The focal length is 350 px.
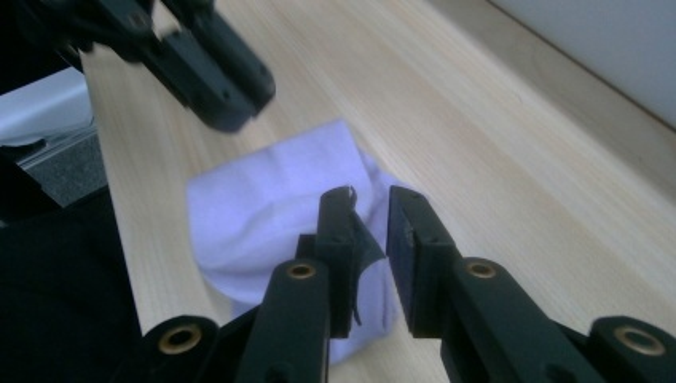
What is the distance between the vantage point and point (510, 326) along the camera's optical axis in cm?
5.1

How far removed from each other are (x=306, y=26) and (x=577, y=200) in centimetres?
20.1

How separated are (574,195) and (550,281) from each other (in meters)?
0.044

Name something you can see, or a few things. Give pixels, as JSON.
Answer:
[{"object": "cloth", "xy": [263, 198]}]

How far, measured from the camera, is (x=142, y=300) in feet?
0.535

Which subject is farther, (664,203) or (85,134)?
(85,134)

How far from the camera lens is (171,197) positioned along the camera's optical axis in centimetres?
19.1

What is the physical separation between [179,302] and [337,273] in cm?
12.1

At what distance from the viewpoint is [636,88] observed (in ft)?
0.545

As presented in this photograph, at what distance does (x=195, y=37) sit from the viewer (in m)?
0.129

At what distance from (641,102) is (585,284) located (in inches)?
3.92

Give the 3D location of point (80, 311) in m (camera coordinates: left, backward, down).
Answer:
(0.179, -0.240, 0.084)

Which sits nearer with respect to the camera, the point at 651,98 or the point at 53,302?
the point at 651,98

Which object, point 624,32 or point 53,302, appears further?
point 53,302

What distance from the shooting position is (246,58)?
13.1cm

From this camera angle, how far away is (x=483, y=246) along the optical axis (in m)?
0.153

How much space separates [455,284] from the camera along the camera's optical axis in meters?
0.063

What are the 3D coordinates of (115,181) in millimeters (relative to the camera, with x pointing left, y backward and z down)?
(130, -202, -6)
